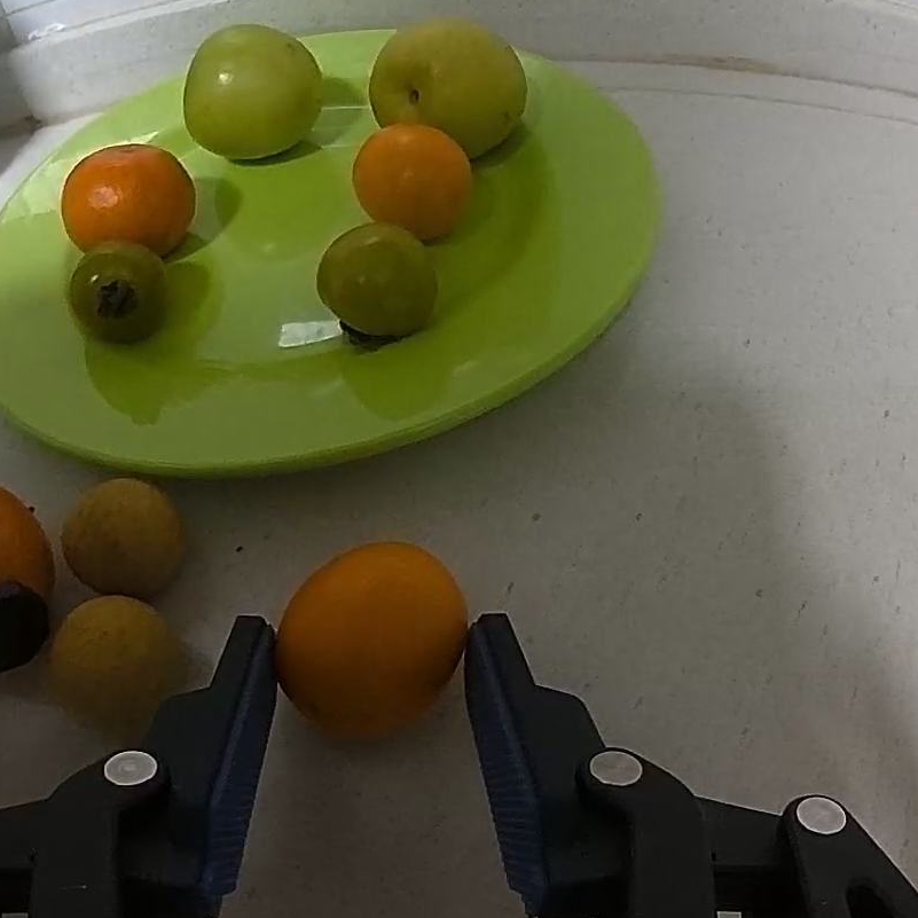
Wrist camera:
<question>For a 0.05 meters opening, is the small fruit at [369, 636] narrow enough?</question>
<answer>yes</answer>
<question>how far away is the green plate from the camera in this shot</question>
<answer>About 0.170 meters from the camera.</answer>
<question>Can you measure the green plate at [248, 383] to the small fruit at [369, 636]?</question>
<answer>It's about 0.081 meters.</answer>
